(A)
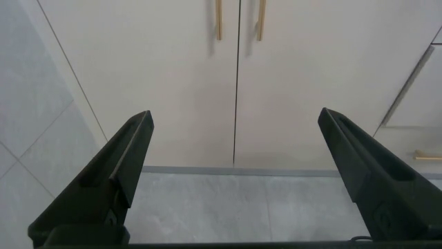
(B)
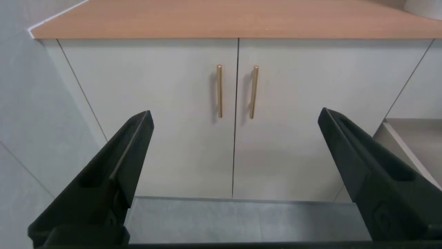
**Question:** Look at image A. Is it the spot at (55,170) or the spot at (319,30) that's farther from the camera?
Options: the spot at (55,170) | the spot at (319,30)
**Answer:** the spot at (55,170)

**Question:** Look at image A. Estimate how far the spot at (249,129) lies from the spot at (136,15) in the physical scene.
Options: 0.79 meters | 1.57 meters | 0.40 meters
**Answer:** 0.40 meters

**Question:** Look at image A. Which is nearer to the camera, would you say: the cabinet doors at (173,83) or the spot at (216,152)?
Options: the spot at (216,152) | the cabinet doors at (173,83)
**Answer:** the cabinet doors at (173,83)

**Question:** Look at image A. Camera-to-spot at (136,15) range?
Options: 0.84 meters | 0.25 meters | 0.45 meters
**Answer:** 0.45 meters

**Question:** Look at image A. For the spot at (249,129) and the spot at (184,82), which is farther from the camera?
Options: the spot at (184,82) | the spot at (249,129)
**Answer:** the spot at (249,129)

